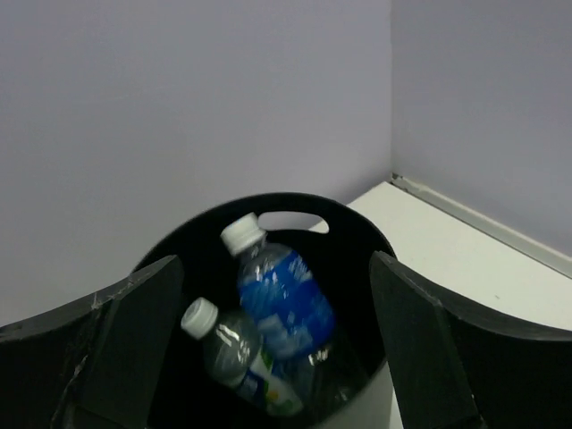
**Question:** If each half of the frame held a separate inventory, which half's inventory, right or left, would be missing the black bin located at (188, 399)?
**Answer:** Right.

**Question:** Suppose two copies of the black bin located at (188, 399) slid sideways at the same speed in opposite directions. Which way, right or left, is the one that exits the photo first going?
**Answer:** Left.

